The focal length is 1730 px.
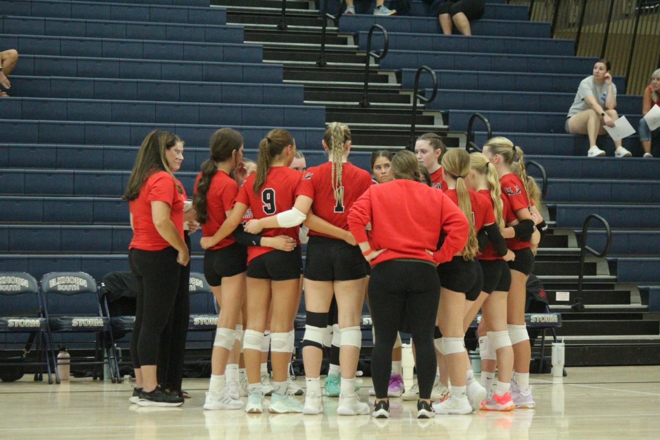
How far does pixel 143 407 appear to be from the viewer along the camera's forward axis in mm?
10031

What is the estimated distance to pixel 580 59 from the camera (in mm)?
22109

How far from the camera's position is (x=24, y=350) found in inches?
529

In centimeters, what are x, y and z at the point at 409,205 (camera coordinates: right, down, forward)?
(41, -8, 901)

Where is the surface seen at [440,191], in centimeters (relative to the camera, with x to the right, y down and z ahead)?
(59, -15, 927)

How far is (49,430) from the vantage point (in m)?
8.55

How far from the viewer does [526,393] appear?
10.3 metres

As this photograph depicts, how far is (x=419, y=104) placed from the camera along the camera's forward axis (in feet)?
66.7

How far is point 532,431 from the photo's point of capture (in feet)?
28.4

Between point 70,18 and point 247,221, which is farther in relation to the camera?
point 70,18

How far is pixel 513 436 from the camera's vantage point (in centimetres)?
829

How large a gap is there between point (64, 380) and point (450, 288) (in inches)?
181

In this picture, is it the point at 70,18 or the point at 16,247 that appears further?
the point at 70,18

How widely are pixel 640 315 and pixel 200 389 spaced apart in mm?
5906

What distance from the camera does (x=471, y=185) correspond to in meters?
10.1

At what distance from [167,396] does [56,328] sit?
10.7ft

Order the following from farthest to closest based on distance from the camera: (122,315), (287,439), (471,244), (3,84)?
(3,84), (122,315), (471,244), (287,439)

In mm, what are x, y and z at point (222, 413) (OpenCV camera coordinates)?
(-593, 1069, 9539)

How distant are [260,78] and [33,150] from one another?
374 centimetres

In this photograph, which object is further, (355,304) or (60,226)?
(60,226)

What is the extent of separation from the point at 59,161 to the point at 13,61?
1.54 meters

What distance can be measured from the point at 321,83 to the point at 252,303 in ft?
36.6

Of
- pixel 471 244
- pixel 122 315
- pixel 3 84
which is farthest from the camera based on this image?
pixel 3 84
